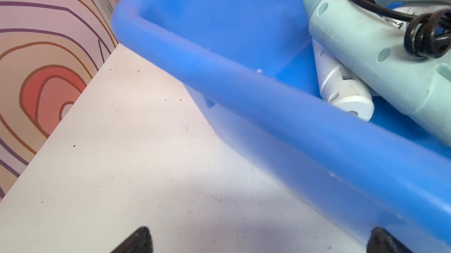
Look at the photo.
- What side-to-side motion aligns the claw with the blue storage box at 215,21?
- Left by 0.036 meters
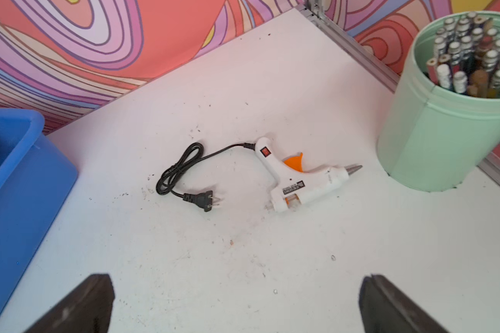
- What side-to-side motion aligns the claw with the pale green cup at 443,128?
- Right by 0.180 meters
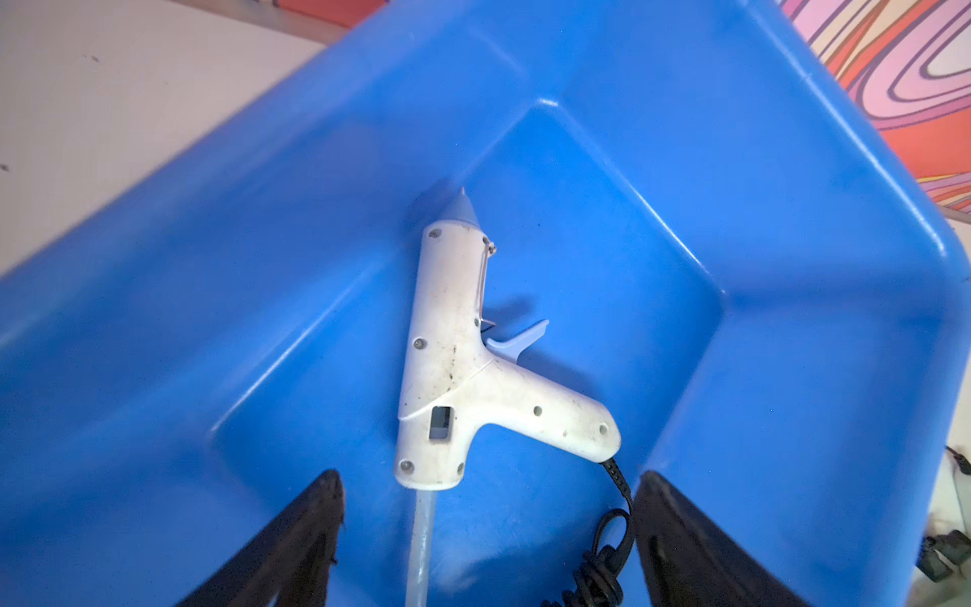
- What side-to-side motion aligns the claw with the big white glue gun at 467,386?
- Left by 0.011 meters
